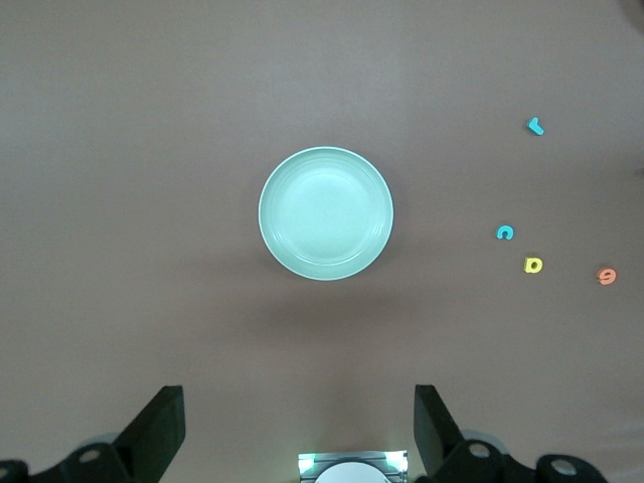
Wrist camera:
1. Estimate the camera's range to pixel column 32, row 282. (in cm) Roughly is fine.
62
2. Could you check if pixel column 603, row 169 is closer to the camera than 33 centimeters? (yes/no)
no
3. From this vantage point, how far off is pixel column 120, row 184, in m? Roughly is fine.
0.58
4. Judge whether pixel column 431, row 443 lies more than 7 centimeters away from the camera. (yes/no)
yes
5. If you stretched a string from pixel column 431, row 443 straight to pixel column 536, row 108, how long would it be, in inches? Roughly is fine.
23
